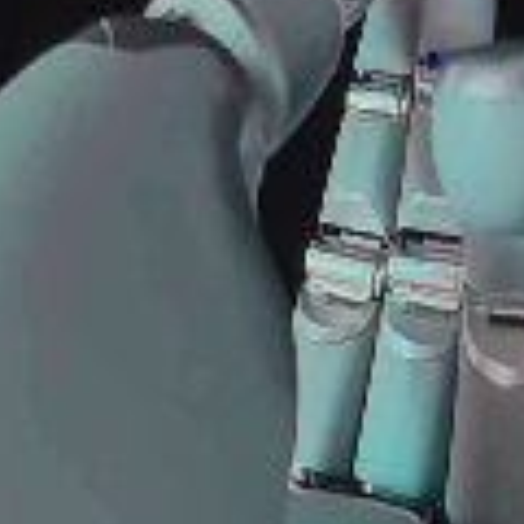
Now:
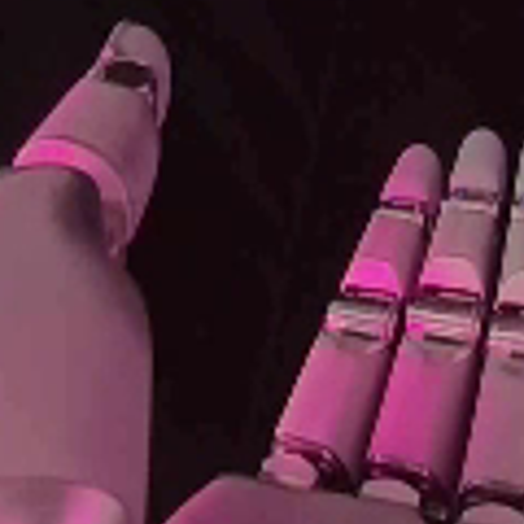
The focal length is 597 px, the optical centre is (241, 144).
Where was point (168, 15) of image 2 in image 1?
hidden
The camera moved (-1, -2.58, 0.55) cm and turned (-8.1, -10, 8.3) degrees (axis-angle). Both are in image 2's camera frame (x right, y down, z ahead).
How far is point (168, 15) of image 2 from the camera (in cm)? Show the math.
In image 1: hidden, so can't triangulate
Depth by eye ≈ 60.8 cm
